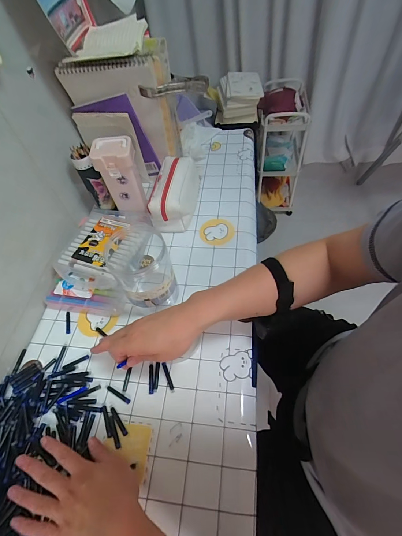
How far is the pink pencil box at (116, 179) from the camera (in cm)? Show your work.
Edge pixels: (107, 137), (126, 211)
True size ≈ 17.2 cm
Apparent size = √((126 − 107)² + (211 − 137)²) = 76 px
Focal length ≈ 280 px
Depth = focal length × true size ÷ apparent size = 280 × 17.2 ÷ 76 = 63.4 cm
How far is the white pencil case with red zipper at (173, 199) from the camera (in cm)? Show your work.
Edge pixels: (188, 156), (162, 232)
True size ≈ 19.1 cm
Apparent size = √((188 − 162)² + (232 − 156)²) = 80 px
Depth = focal length × true size ÷ apparent size = 280 × 19.1 ÷ 80 = 66.8 cm
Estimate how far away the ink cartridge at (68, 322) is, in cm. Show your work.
Edge pixels: (68, 311), (68, 334)
True size ≈ 4.4 cm
Apparent size = 334 − 311 = 23 px
Depth = focal length × true size ÷ apparent size = 280 × 4.4 ÷ 23 = 53.6 cm
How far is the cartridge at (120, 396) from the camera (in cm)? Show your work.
Edge pixels: (107, 386), (130, 402)
True size ≈ 4.5 cm
Apparent size = √((130 − 107)² + (402 − 386)²) = 28 px
Depth = focal length × true size ÷ apparent size = 280 × 4.5 ÷ 28 = 45.0 cm
